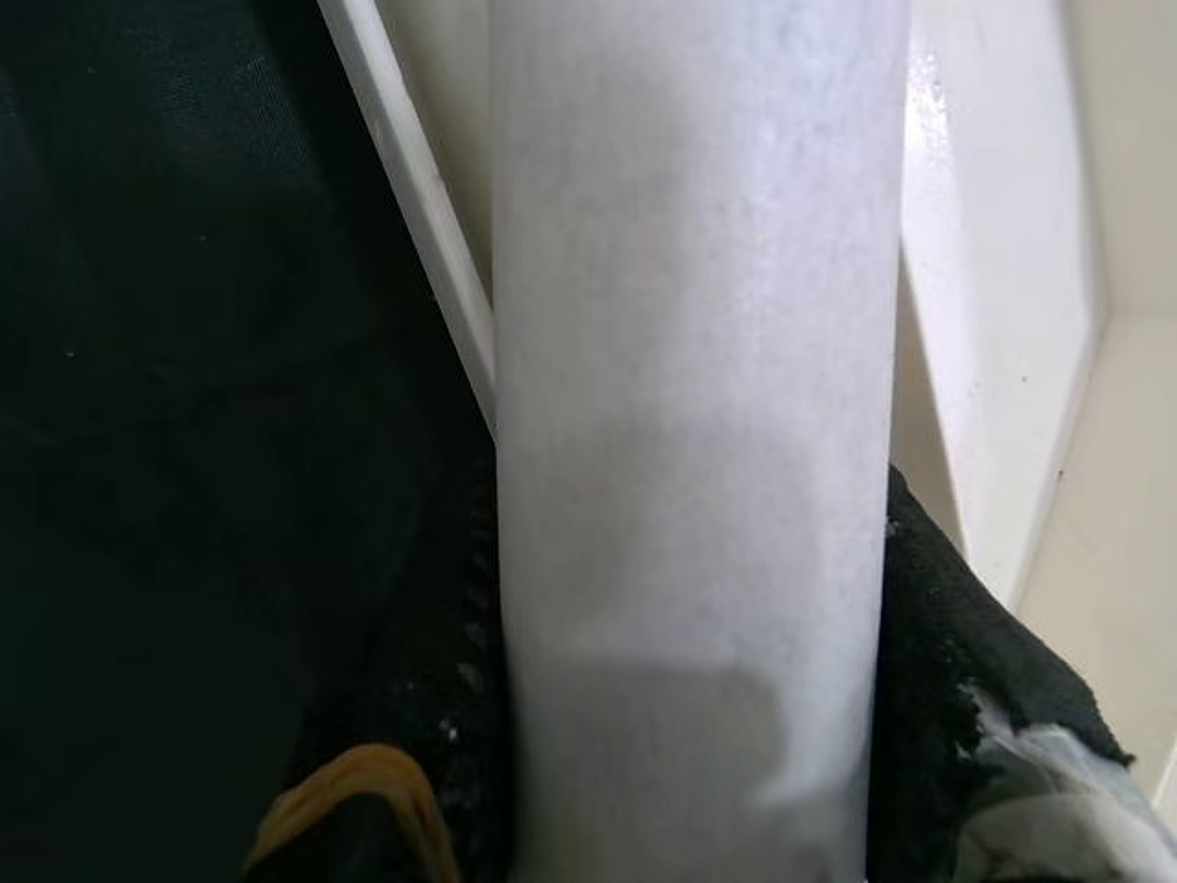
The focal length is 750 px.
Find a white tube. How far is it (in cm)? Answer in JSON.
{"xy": [696, 151], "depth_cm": 5.4}
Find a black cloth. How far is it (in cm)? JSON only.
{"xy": [239, 409], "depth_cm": 13.4}
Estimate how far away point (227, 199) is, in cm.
13.1
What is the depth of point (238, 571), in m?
0.135
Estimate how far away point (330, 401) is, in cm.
14.1
